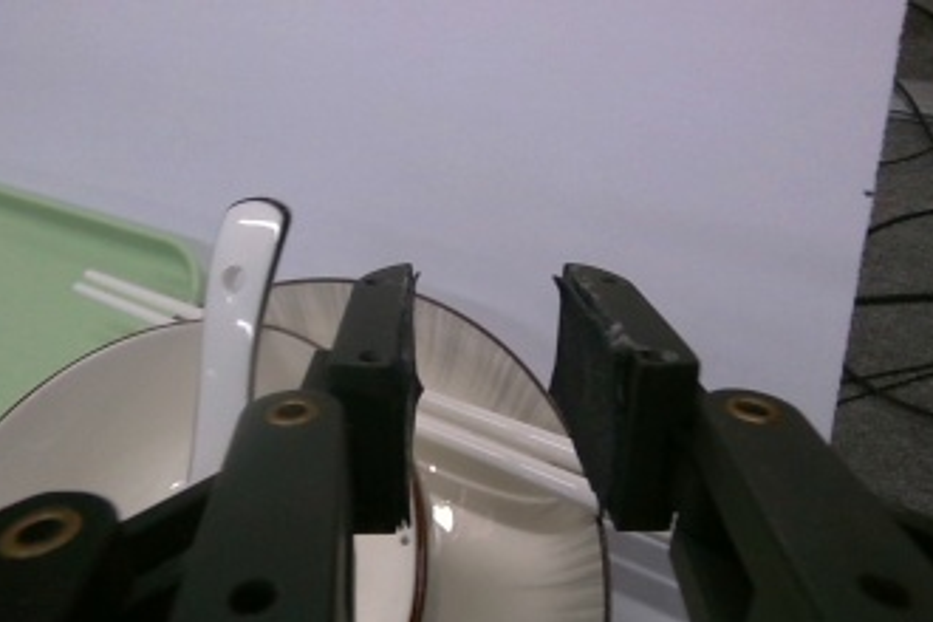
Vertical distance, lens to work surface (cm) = 18.8
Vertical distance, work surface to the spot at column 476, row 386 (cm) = 1.7
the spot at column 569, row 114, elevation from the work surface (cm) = 0.0
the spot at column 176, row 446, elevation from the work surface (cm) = 4.9
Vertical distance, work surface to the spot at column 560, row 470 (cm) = 2.2
